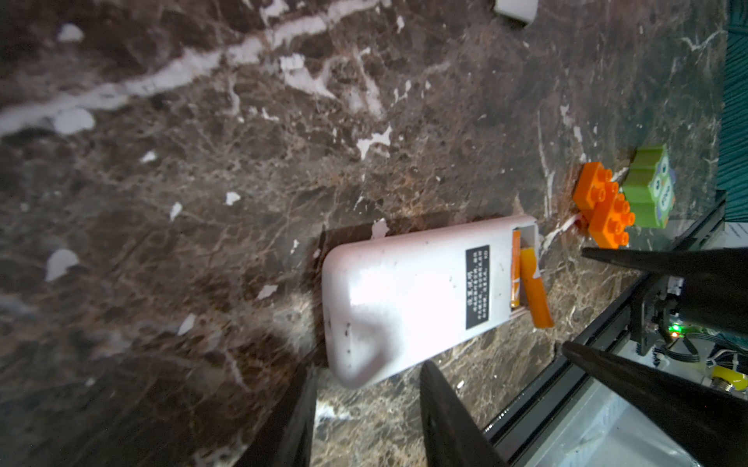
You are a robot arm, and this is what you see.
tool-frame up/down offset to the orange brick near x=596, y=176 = up 3.0 centimeters
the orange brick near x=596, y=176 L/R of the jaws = right
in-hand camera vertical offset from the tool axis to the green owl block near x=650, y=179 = up 1.8 centimeters
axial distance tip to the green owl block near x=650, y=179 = 15.9 centimeters
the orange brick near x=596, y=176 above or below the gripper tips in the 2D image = above
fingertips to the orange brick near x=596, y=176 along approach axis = 12.9 centimeters
